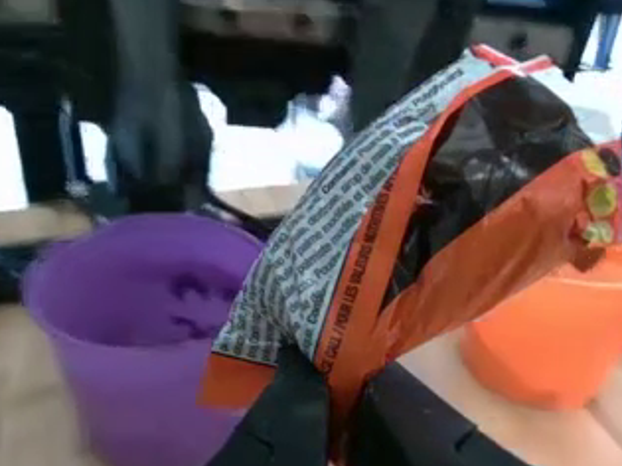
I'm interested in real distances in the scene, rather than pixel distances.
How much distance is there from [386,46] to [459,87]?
0.055m

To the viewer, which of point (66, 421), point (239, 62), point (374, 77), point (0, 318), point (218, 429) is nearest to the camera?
point (374, 77)

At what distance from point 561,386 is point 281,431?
42.9cm

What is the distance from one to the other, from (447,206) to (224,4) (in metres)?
0.107

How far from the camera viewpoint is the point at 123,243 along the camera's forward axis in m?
0.433

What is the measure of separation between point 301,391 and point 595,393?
457mm

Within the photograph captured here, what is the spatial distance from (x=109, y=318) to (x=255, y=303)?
0.361 metres

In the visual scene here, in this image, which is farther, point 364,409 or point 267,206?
point 267,206

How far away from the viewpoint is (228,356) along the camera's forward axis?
0.109 metres

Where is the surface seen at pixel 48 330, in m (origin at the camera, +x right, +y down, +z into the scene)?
(-0.140, 0.052, 0.334)

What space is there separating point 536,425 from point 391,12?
37.6 centimetres

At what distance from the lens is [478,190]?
0.093 metres

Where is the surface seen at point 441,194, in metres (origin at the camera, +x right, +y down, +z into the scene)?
(0.019, -0.005, 0.093)

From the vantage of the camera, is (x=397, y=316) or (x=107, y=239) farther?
(x=107, y=239)

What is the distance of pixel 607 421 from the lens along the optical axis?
456mm

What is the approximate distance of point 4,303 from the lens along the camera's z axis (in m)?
0.533

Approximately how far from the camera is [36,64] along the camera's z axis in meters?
0.186

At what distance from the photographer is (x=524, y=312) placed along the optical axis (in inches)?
16.87

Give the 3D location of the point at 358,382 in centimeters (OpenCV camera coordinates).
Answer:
(0.7, 2.1, 9.1)

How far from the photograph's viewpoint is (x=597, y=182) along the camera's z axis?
0.094m

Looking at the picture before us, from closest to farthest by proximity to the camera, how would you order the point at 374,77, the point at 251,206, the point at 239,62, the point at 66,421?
1. the point at 374,77
2. the point at 239,62
3. the point at 66,421
4. the point at 251,206

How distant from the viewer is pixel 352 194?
0.097 m

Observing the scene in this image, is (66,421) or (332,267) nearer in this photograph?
(332,267)
